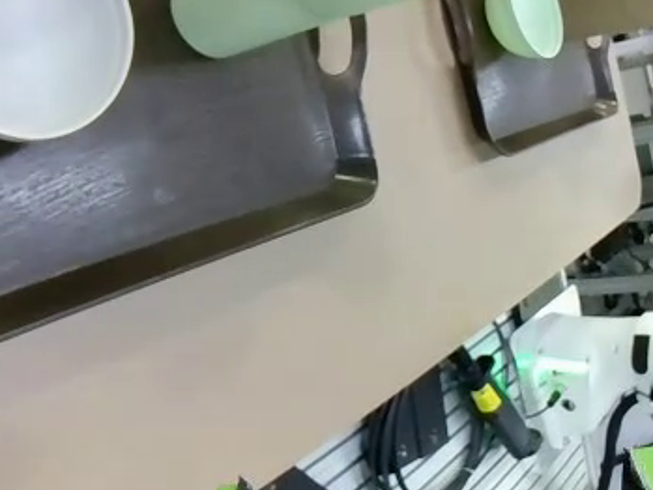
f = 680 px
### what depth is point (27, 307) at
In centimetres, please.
35.4

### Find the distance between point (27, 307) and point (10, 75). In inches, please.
5.0

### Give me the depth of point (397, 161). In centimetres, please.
67.6

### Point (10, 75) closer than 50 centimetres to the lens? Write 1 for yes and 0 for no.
1

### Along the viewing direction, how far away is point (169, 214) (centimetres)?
44.1

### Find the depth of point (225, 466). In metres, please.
0.472

